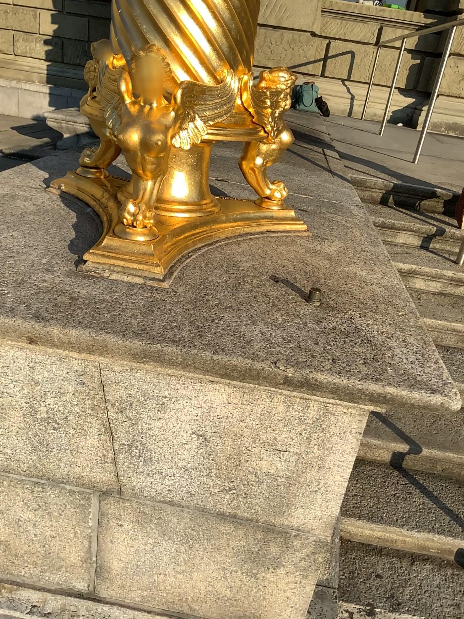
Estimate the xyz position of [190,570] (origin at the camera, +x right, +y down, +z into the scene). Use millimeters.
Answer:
(-110, 734, 1408)

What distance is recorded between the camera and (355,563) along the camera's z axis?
5.89 ft

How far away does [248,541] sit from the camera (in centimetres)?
134

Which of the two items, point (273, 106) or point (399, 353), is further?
point (273, 106)

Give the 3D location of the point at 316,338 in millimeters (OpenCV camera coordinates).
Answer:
(179, 75, 1076)

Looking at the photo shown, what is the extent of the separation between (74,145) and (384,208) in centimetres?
178

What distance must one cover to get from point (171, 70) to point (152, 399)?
2.52 ft

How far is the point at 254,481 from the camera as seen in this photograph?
1251 mm

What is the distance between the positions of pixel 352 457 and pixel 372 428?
916mm

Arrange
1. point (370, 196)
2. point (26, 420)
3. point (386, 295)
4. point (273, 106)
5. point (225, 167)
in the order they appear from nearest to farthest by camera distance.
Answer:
point (26, 420)
point (386, 295)
point (273, 106)
point (225, 167)
point (370, 196)

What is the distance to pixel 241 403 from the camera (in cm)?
117

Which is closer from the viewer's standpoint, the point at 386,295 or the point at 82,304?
the point at 82,304

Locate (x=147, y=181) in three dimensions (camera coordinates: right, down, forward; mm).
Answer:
(-204, -295, 1249)

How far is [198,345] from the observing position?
1.00m

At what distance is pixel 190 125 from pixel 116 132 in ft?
0.60

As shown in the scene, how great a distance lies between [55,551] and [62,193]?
1.09 m

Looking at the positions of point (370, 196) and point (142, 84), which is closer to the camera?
point (142, 84)

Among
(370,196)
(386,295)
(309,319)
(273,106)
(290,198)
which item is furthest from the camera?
(370,196)

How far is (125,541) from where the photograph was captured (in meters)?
1.39

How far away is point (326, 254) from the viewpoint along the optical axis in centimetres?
157

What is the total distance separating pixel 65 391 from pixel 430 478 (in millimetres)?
1534

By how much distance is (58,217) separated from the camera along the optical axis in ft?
4.91

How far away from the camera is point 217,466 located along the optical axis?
4.09 ft
